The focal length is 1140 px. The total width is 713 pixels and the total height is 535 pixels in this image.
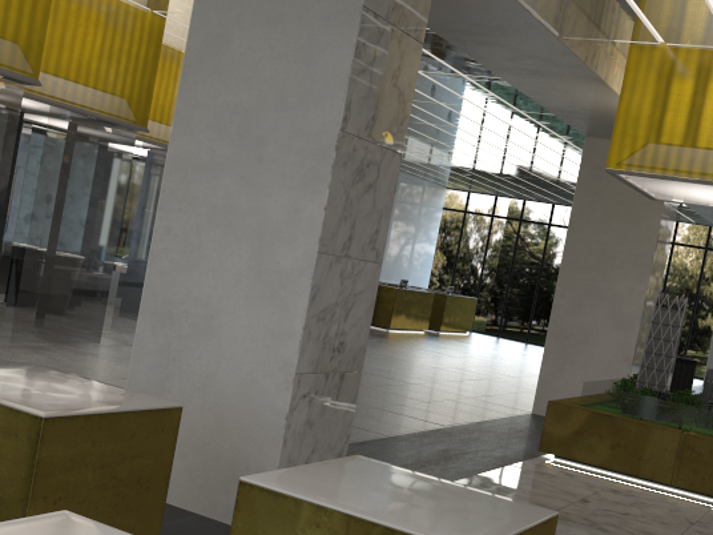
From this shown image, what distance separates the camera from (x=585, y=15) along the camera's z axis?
14989 millimetres

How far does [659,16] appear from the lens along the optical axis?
14540mm

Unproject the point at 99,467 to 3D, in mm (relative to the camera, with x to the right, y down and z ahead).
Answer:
(-1634, 1271, 7029)

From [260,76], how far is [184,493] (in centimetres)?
359

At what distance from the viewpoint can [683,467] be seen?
52.4ft

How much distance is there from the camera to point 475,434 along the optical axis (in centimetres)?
1790

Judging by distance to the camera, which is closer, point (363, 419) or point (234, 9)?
point (234, 9)

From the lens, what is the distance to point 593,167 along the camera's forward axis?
879 inches

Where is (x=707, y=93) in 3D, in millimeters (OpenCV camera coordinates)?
(4545, -2280, 15845)

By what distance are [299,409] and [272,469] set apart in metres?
0.55

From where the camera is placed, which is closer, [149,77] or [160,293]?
[160,293]

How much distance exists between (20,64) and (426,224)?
35.3m

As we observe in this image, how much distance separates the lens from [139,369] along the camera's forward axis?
9.84 meters

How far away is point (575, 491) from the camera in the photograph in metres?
14.5

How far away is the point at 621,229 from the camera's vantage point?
72.4 ft

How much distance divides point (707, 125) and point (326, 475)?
11.0 meters

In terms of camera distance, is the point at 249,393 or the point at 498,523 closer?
the point at 498,523

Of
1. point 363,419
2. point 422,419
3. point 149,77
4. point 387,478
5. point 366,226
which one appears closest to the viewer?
point 387,478

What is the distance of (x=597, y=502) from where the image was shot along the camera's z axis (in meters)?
14.1

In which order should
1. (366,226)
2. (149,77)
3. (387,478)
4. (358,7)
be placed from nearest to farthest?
(387,478), (358,7), (366,226), (149,77)

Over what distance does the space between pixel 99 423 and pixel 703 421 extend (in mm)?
11272

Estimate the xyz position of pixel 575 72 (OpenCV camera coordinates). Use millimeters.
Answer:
(2919, -2644, 16087)

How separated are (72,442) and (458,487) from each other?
2.33m
